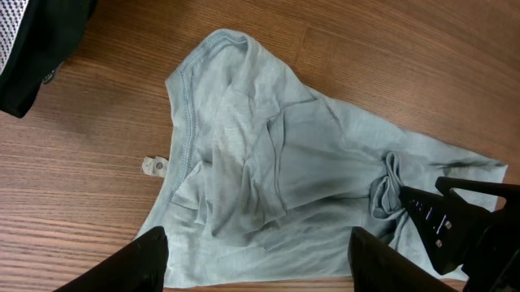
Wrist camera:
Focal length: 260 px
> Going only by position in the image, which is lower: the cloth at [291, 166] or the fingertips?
The fingertips
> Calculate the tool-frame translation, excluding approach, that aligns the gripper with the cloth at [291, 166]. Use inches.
Right by 1.3 inches; down by 2.6 inches
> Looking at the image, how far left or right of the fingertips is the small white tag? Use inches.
Left by 3.7 inches
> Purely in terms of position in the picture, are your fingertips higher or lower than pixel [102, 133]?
Lower
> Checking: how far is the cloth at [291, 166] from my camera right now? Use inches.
10.7 inches
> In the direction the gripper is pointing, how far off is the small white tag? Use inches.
5.2 inches
